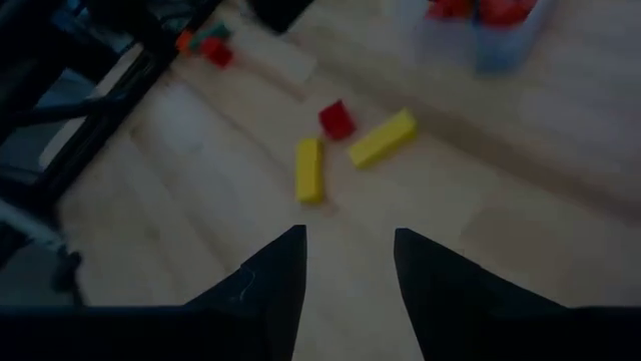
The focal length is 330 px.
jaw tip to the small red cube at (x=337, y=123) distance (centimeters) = 25
